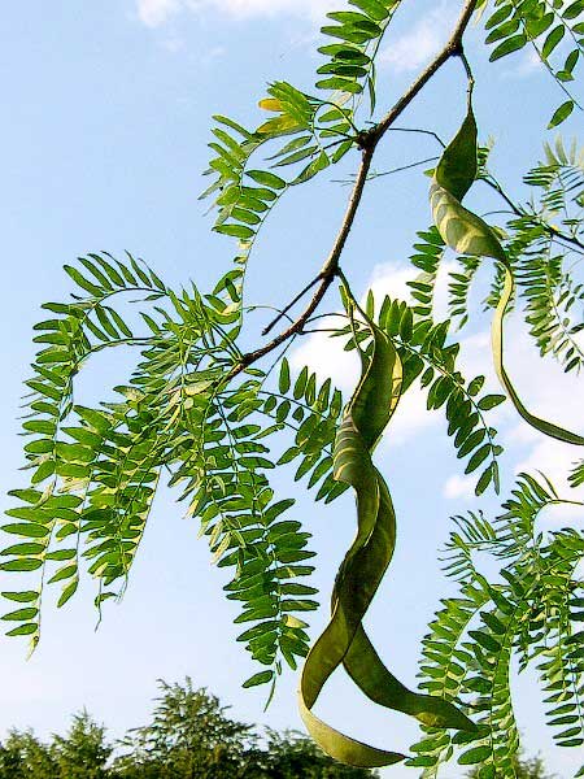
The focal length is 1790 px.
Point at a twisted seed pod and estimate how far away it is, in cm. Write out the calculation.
Location: (366, 575)
Endpoints: (362, 766), (370, 322)
Apparent span = √((370 - 362)² + (766 - 322)²) = 444 px
True span ≈ 23.0 cm
Distance = focal length · true span / apparent span = 1790 · 23.0 / 444 = 92.7 cm
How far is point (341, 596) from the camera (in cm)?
91.5
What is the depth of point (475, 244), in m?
1.020
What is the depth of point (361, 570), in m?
0.926
